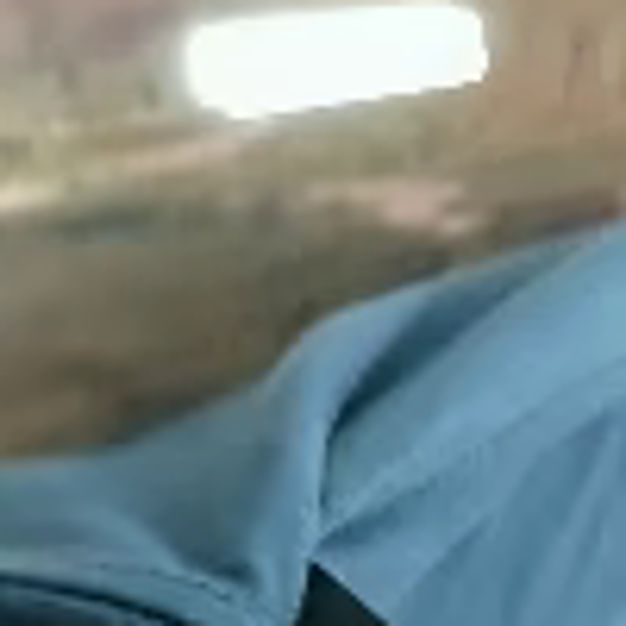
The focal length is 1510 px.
Distance from camera: which is greater, point (359, 115) or point (115, 391)? Answer in a sentence.
Answer: Of point (359, 115) and point (115, 391), the more remote from the camera is point (359, 115).
What is the direct line distance between point (190, 284) and point (65, 422)? Answer in cm. Tell me briefly.
Answer: Straight-line distance, point (190, 284) to point (65, 422): 4.8 centimeters.
How far is point (328, 40) to point (253, 3)? Answer in cm. Answer in a sentence.
Answer: distance from point (328, 40) to point (253, 3) is roughly 2.8 centimeters
How far off is point (71, 153) from point (359, 115)? Answer in cm. Answer in a sentence.
Answer: The estimated distance from point (71, 153) to point (359, 115) is 10.0 centimeters.
Point (253, 3) closer than point (71, 153)?
Answer: no
